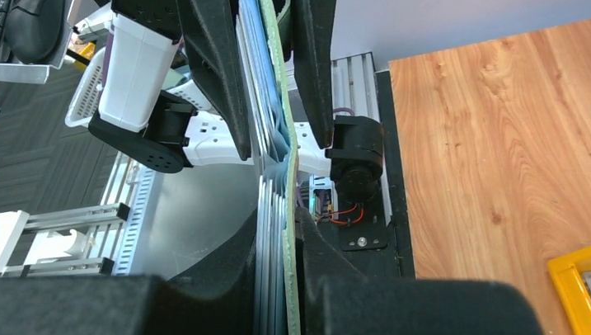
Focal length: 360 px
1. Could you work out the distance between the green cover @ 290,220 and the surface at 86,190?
It comes to 2.263 m.
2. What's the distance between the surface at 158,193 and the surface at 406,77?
My estimate is 0.530 m.
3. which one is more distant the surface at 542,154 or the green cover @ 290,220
I think the surface at 542,154.
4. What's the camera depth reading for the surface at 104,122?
I'd say 0.419 m.
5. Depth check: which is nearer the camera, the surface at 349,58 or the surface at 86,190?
I'd say the surface at 349,58.
